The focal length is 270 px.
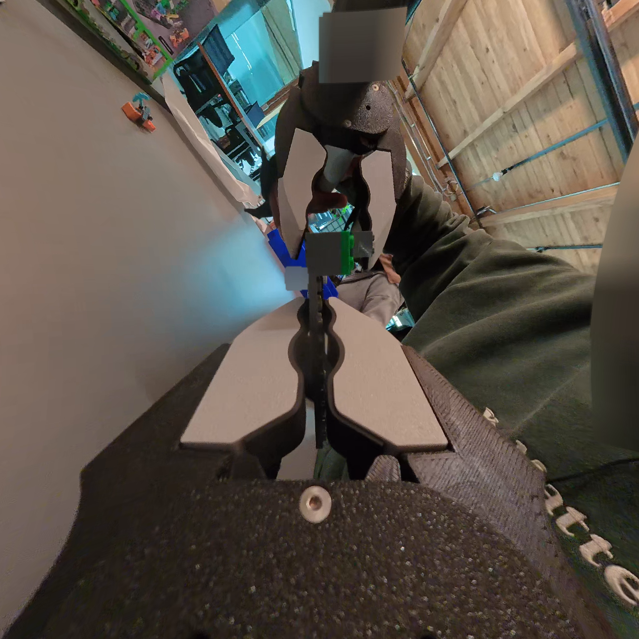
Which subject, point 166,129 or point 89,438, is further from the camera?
point 166,129

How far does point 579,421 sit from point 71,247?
344mm

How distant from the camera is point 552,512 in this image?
15.8cm

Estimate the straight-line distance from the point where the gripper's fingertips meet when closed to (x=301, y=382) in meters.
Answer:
0.070

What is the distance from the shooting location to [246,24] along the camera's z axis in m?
4.648

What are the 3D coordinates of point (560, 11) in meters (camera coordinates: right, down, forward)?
(2.015, -2.570, 2.237)

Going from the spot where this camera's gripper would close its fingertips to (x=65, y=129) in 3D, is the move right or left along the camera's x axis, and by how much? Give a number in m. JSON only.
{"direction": "left", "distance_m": 0.199}

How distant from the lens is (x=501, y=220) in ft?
12.983

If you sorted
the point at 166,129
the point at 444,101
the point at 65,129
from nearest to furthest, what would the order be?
the point at 65,129 → the point at 166,129 → the point at 444,101

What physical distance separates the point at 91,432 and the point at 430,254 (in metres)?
0.411

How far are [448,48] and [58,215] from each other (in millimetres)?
5200

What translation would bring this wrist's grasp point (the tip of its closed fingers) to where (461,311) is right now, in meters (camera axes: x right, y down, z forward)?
(0.172, -0.001, 0.180)

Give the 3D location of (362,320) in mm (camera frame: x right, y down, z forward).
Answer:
(17, 0, 108)

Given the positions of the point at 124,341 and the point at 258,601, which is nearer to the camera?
the point at 258,601

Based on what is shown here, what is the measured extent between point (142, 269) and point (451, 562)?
236 mm

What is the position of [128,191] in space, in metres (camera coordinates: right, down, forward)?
(-0.173, -0.115, 0.243)

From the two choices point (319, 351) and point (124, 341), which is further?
point (124, 341)

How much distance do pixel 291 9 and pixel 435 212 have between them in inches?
268.36

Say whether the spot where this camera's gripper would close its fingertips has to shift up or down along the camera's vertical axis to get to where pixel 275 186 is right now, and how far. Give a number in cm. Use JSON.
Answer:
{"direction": "up", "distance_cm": 8.9}

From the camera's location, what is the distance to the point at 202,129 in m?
0.495

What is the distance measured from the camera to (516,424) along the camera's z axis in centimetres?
20.8

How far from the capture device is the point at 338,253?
98 millimetres

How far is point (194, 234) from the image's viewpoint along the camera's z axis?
1.048 ft

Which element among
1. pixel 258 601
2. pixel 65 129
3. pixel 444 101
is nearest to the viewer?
pixel 258 601

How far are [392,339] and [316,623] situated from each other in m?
0.075

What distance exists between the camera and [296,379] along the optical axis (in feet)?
0.263

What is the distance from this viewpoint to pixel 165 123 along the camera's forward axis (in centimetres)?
45.1
